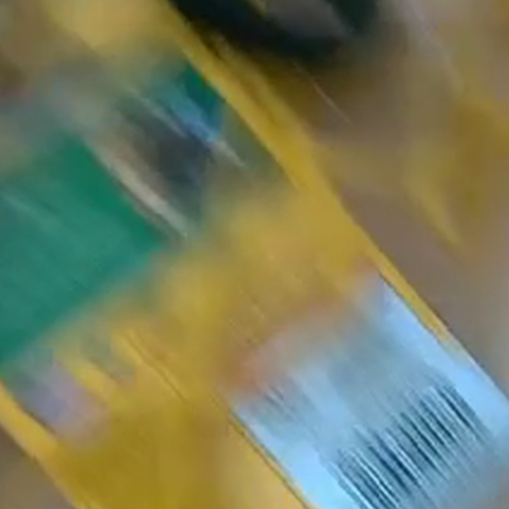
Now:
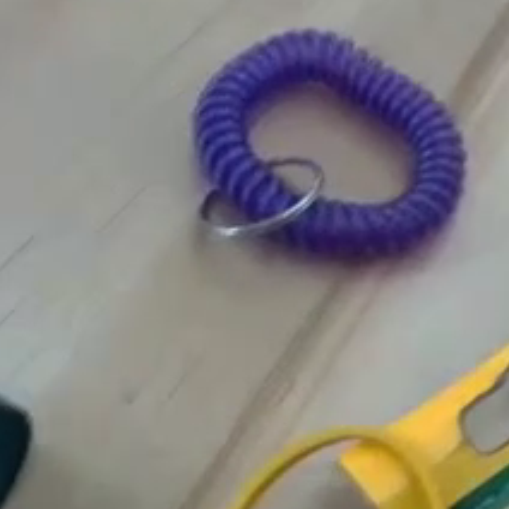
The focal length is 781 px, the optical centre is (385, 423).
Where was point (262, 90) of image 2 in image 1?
out of view
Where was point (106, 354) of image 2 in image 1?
out of view
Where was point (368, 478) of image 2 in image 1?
out of view
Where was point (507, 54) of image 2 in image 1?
out of view
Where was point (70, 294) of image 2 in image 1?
out of view
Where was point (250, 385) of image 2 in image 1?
out of view
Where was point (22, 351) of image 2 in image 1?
out of view
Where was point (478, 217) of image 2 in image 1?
out of view
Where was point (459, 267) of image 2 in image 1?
out of view
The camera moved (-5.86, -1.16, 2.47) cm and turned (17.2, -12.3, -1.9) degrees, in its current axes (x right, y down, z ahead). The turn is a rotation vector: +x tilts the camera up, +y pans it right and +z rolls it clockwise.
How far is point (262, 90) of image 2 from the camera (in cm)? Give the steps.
In image 1: out of view, so can't triangulate
Depth by eye ≈ 15.5 cm
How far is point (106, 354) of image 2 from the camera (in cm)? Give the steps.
In image 1: out of view, so can't triangulate
Depth by eye ≈ 13.4 cm
